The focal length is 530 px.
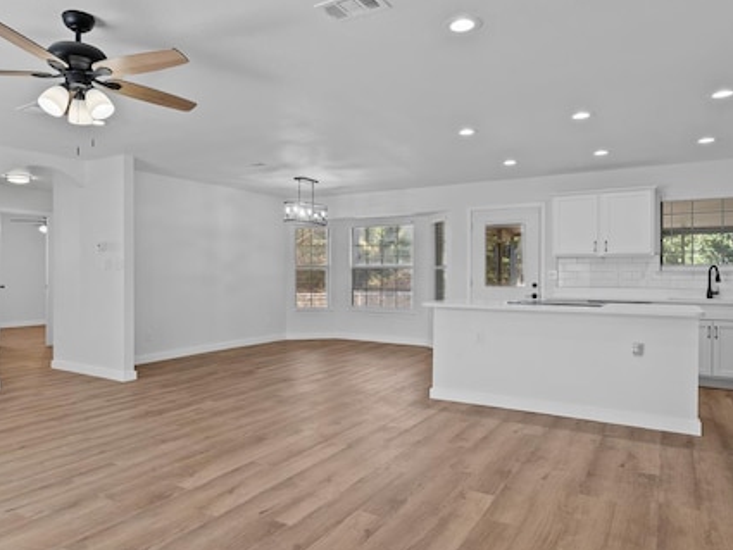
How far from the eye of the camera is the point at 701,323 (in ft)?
19.7

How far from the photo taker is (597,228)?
6695 mm

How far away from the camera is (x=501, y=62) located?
3.37m

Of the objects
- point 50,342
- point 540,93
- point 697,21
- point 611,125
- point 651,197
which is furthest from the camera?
point 50,342

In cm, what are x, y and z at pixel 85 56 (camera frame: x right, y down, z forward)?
(-142, -110, 252)

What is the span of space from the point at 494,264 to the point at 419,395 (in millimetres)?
3139

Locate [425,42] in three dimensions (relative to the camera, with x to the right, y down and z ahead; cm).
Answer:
(33, -133, 302)

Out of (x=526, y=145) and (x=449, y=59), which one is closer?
(x=449, y=59)

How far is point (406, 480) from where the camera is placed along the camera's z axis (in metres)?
3.18

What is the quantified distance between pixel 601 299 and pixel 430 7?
16.8ft

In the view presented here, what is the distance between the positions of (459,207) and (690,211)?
2881 millimetres

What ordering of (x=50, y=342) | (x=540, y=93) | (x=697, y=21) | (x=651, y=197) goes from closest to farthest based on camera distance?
(x=697, y=21), (x=540, y=93), (x=651, y=197), (x=50, y=342)

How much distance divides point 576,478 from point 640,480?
0.37 metres

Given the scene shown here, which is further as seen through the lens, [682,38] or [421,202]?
[421,202]

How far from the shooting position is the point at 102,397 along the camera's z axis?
505 cm

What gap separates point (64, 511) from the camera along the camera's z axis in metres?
2.66

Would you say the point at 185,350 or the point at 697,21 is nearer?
the point at 697,21

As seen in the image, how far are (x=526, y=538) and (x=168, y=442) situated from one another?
8.23 feet

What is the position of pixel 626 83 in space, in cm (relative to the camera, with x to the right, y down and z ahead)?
(181, -135, 381)

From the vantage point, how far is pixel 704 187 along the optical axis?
650cm

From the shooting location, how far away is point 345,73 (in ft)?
11.3

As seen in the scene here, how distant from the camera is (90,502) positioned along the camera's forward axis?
2.77m

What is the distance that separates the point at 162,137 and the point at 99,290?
2206 millimetres
